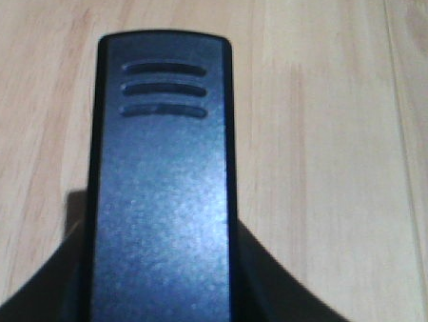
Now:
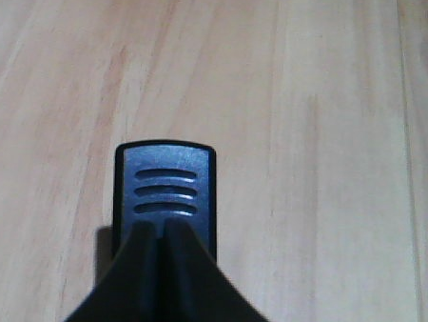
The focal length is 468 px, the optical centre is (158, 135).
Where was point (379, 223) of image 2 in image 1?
[373, 198]
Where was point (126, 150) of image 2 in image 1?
moved
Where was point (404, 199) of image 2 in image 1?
[399, 173]
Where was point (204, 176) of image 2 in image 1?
moved
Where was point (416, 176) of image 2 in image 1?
[410, 149]
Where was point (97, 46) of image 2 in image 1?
[57, 7]
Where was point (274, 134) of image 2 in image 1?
[256, 104]
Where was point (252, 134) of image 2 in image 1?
hidden
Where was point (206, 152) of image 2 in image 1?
moved
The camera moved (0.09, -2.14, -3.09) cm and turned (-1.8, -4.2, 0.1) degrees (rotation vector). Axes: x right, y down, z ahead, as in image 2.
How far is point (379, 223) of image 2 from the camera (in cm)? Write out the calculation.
Match in image 1: (373, 198)
Lens distortion: small
Corrected for the turn = (373, 198) rotated by (1.8, 4.2, -0.1) degrees = (415, 185)
Shift in y = 185 - 223 = -38 px
Pixels from centre = 185 - 135 = 50 px
Depth = (focal length · move down - pixels from centre · move ahead) / shift = (468 · (-2.14) - 50 · (-3.09)) / (-38) = (-1001.52 - (-154.5)) / (-38) = -847.02 / (-38) = 22.3 cm
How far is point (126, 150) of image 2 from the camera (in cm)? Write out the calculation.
Match in image 1: it moved, so can't triangulate
Estimated depth ≈ 14.1 cm
